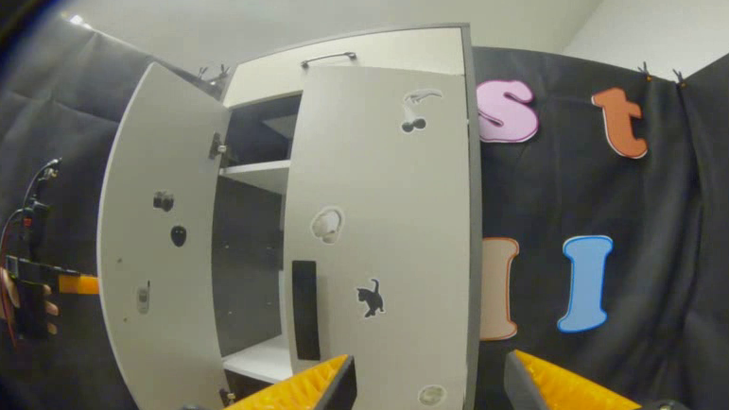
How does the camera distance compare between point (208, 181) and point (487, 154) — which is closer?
point (208, 181)

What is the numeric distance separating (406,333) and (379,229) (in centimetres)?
17.2

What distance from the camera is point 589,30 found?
1347mm

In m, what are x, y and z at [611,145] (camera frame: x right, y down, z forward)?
(0.693, -0.224, 0.646)

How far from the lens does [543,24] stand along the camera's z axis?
1.611m

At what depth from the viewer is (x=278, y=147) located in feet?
2.641

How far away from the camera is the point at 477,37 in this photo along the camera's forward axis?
6.440ft

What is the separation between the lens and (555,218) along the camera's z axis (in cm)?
67.9

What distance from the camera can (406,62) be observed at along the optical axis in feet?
1.621

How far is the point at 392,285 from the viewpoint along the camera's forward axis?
405 millimetres

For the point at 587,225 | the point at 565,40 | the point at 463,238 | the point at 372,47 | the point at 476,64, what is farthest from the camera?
the point at 565,40

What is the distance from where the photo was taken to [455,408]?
1.118 feet

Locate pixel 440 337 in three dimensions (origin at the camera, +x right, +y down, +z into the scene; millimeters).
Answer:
(99, 209, 373)

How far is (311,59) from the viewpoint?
1.794 feet

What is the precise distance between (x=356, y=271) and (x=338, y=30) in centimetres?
232.4

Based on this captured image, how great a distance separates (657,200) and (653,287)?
11.81 inches

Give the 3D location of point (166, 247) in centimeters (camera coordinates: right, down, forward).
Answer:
(-34.9, 6.9, 44.1)

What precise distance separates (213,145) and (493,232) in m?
0.702

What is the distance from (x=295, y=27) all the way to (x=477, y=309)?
246.5 centimetres

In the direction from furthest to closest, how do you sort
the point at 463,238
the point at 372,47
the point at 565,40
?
the point at 565,40 → the point at 372,47 → the point at 463,238

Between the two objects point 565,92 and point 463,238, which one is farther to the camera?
point 565,92

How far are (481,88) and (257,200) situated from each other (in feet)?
2.343

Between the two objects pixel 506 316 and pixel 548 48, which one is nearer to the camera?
pixel 506 316
